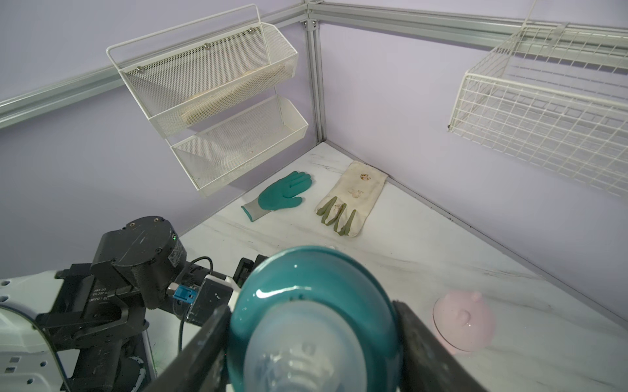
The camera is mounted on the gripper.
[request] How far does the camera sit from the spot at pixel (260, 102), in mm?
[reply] 632
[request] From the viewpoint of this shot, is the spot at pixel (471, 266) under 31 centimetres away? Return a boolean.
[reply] False
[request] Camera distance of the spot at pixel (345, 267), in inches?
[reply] 3.1
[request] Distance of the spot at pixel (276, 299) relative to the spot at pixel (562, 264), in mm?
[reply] 657
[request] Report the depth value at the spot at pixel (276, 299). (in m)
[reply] 0.073
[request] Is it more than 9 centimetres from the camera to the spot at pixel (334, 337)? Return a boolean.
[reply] False
